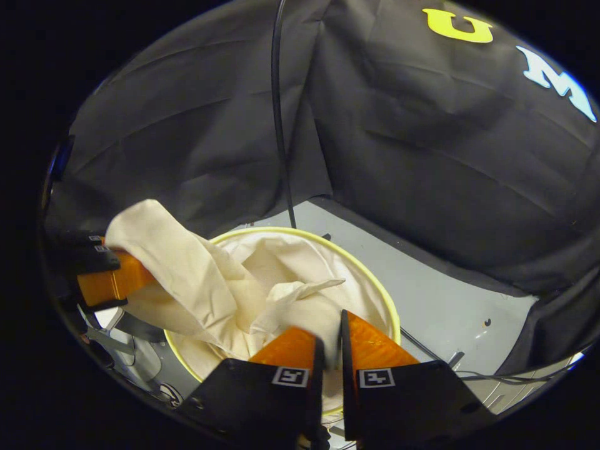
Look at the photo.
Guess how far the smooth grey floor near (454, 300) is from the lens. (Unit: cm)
49.9 cm.

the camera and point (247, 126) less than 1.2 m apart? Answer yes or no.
Yes.

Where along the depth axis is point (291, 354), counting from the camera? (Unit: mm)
88 mm.

